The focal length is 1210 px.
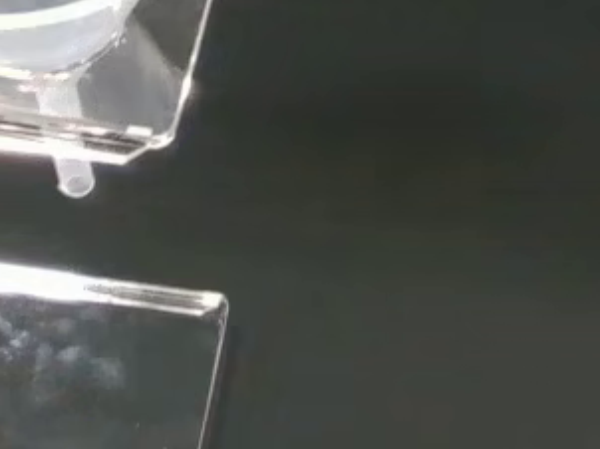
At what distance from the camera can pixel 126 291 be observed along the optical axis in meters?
0.492

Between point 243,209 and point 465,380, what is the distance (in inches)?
4.84

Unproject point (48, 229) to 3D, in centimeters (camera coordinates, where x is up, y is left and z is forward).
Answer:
(-0.2, 10.4, 51.1)

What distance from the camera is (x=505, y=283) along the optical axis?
0.504m

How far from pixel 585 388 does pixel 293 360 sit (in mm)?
116

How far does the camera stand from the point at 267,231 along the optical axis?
515 mm

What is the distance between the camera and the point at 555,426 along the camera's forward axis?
18.17 inches

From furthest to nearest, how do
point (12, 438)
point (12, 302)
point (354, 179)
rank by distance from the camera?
1. point (354, 179)
2. point (12, 302)
3. point (12, 438)

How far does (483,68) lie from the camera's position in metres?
0.585

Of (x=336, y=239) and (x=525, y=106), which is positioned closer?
(x=336, y=239)

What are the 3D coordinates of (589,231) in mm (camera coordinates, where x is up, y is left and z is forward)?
(-3, -126, 524)

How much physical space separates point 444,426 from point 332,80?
19.0 centimetres

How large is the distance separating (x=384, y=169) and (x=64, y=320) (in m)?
0.156

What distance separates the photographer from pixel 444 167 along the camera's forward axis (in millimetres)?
543

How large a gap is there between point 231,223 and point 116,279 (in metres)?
0.055

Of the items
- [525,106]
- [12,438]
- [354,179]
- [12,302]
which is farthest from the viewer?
[525,106]

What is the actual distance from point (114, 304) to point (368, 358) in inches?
4.07

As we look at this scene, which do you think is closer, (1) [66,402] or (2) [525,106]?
(1) [66,402]

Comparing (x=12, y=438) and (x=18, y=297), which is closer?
(x=12, y=438)

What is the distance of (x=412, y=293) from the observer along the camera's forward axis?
499mm

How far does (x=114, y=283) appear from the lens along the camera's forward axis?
49.4 centimetres

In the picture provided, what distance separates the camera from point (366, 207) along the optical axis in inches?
20.73

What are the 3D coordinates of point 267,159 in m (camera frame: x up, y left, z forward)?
(0.029, 0.015, 0.541)
